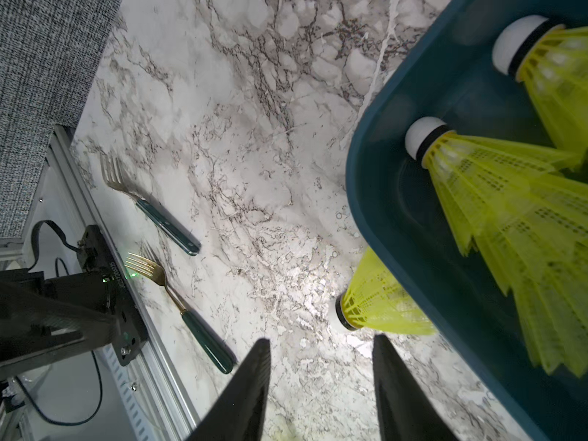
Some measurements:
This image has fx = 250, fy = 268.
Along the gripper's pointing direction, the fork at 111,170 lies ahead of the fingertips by 28.6 centimeters.
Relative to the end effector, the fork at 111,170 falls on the left.
